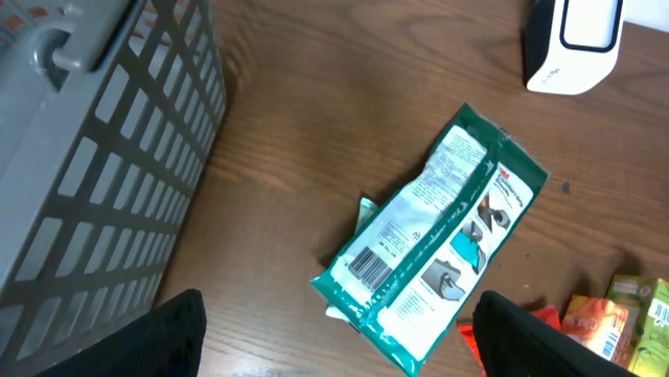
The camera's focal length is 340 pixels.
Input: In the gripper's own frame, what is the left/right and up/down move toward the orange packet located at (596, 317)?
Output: 27.2 centimeters right, 20.4 centimeters down
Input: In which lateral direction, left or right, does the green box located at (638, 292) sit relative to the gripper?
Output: right
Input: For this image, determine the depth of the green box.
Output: 37.0 centimeters
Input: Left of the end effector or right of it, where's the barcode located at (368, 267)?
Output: right
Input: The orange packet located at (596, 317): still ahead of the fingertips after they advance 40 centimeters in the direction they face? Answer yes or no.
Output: no
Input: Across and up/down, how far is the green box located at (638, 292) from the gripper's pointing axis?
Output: 33.1 centimeters right, 19.3 centimeters down
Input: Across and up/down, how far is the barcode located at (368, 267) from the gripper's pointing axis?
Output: 3.1 centimeters right, 14.7 centimeters down
